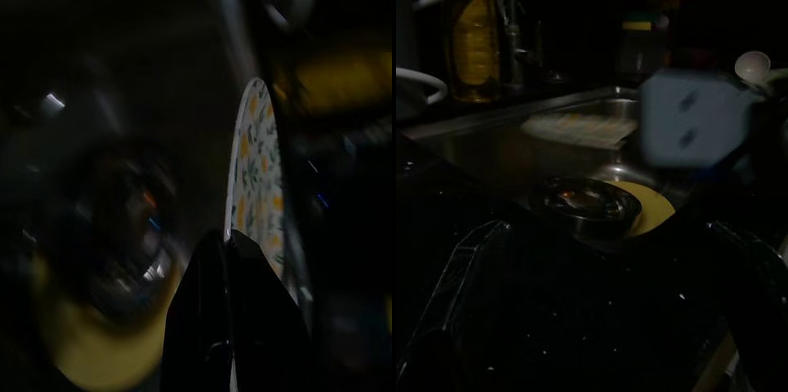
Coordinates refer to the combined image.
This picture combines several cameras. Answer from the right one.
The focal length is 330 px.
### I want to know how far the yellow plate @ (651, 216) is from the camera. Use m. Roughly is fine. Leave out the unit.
0.56

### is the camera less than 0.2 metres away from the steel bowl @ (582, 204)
No

